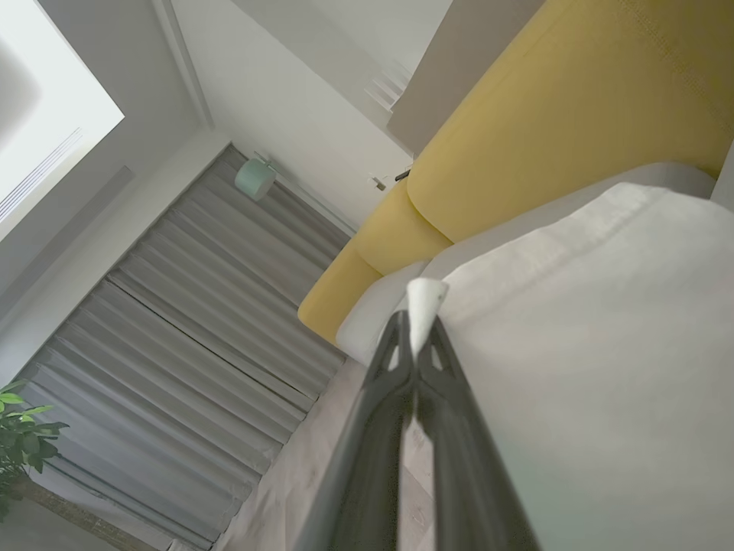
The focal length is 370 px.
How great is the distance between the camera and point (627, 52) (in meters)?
0.58

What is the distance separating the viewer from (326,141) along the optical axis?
227.0cm

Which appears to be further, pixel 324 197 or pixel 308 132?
pixel 324 197

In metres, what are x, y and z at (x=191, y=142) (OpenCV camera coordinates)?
(-1.496, -1.140, 3.427)

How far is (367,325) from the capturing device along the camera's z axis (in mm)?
1853

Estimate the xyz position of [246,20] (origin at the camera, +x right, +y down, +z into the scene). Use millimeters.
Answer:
(-542, -1157, 1782)

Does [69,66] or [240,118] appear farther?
[240,118]

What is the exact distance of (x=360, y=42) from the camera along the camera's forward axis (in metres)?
1.81

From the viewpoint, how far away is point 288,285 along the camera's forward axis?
3458mm

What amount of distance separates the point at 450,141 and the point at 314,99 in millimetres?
1102

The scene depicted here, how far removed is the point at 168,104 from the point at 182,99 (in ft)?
0.41

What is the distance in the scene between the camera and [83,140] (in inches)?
99.50

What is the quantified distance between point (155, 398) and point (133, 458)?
0.49 metres

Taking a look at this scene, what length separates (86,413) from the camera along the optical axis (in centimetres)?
303.5

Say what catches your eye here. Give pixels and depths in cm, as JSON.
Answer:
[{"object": "yellow backrest", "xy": [573, 114], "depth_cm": 73.2}]

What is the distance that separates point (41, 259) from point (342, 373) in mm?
2375

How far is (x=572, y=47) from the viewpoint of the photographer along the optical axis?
645mm

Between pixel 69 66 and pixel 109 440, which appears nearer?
pixel 69 66
